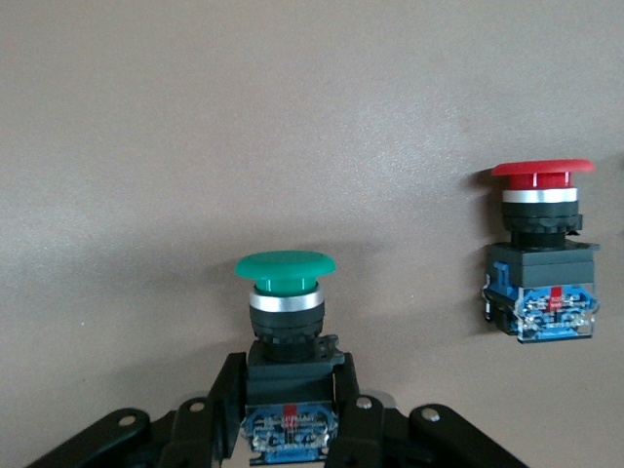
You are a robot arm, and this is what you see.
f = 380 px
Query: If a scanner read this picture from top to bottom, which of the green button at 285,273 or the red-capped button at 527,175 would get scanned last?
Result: the green button
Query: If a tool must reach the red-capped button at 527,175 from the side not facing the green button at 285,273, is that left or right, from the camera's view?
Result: right
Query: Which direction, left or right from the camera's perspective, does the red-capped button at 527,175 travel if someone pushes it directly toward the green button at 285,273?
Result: left
